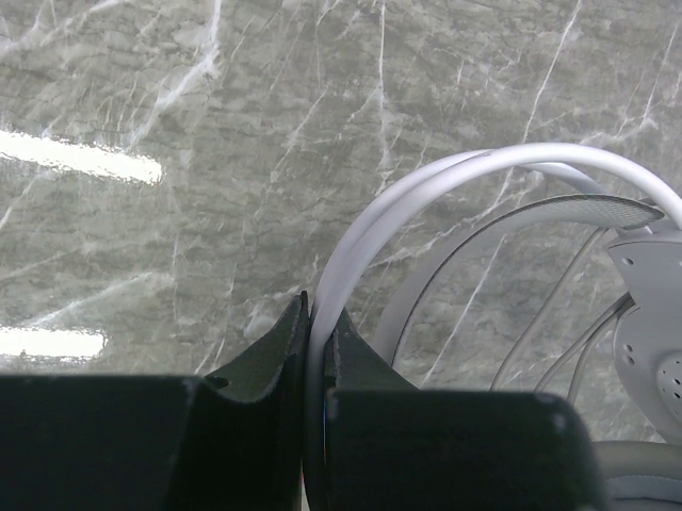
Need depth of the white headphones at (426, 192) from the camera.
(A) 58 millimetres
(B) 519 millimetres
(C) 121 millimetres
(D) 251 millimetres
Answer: C
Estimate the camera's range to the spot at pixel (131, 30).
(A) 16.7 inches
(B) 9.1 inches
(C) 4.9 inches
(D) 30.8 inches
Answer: B
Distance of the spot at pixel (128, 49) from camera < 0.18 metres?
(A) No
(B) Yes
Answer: A
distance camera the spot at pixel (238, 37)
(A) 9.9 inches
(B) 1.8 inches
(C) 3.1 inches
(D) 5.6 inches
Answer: A
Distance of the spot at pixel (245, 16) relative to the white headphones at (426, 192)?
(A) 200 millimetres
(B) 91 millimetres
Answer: A
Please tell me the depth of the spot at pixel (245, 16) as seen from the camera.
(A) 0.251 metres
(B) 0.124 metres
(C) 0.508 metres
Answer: A
